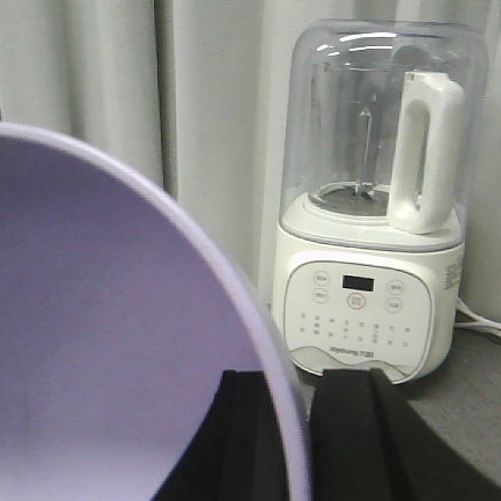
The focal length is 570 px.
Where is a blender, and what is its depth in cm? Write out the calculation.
Position in the image: (377, 231)
Edges: (281, 189), (464, 207)
Apparent size = sqrt((464 - 281)^2 + (207 - 189)^2) = 184 px
Physical size: about 19.3 cm
Depth = focal length * physical size / apparent size = 570 * 19.3 / 184 = 59.8 cm
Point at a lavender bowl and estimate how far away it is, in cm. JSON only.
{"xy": [72, 348], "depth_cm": 15.3}
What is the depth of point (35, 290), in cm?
14.7
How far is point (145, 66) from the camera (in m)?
0.726
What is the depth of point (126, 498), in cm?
15.1
